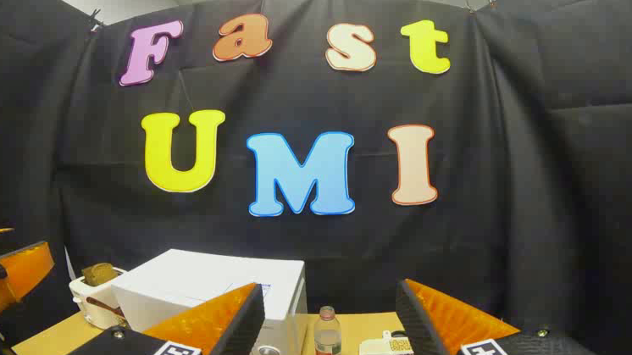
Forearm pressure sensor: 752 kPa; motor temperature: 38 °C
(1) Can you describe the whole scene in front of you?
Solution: I see a light wooden table in front of a black cloth backdrop, with a large white box, a small bottle and a few other items on it. Colorful cut-out letters are fixed to the cloth. Orange and black gripper fingers reach in from the bottom of the view.
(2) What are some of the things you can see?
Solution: Colorful letters, black cloth, white box, small bottle, wooden table, orange gripper fingers
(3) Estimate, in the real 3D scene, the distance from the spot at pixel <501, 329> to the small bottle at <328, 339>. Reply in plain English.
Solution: The distance of the spot at pixel <501, 329> from the small bottle at <328, 339> is about 494 mm.
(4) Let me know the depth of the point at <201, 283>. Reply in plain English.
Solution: The z-distance from the camera to the point at <201, 283> is 490 mm.
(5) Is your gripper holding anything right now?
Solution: No, there is nothing between the open fingers that I appear to be holding.
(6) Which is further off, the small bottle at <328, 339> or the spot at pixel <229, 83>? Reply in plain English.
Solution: Between the spot at pixel <229, 83> and the small bottle at <328, 339>, the one that lies farther from the camera is the spot at pixel <229, 83>.
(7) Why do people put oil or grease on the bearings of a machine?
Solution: It reduces friction and wear so the parts turn smoothly and last longer.
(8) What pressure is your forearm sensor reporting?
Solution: 752 kPa
